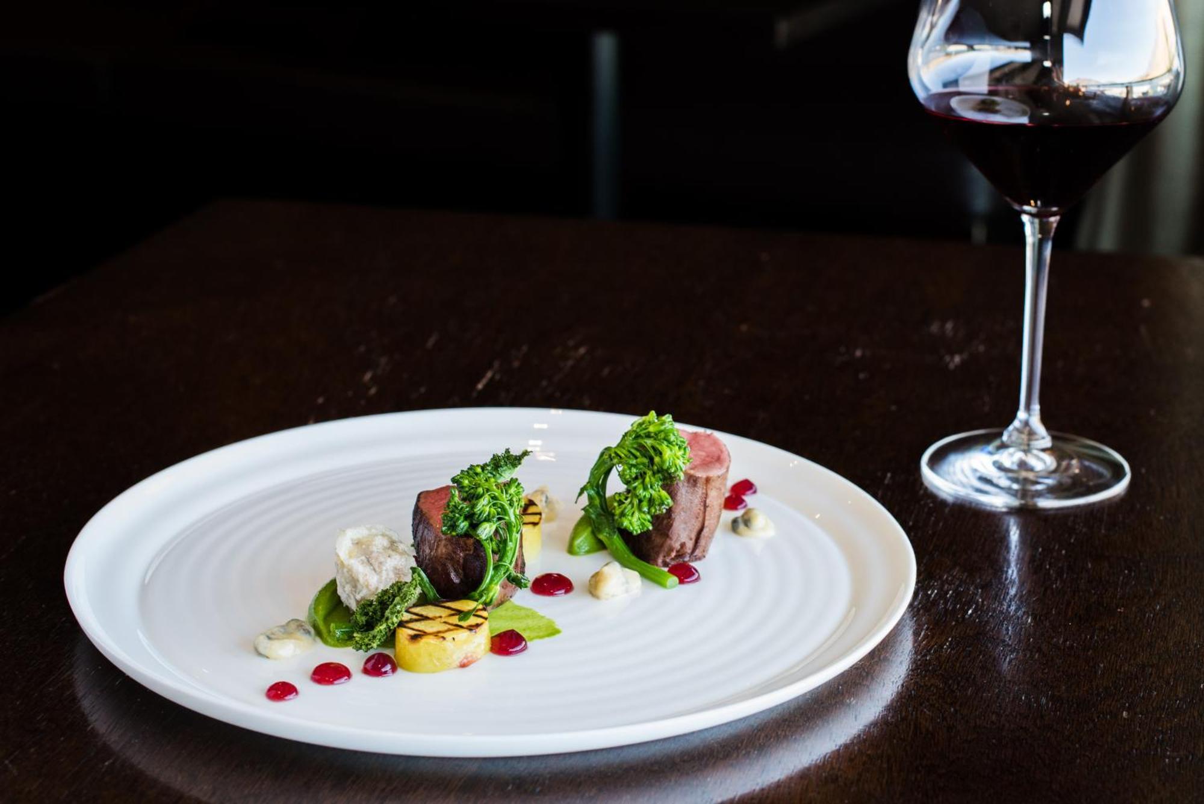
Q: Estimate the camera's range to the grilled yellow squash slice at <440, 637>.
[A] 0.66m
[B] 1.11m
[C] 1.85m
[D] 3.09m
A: A
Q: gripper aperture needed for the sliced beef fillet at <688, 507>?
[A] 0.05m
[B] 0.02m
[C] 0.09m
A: A
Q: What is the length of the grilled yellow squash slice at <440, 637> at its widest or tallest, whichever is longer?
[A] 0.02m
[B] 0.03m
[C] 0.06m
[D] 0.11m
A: B
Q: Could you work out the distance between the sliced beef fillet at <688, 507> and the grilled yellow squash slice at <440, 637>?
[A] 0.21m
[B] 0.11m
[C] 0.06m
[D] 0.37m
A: B
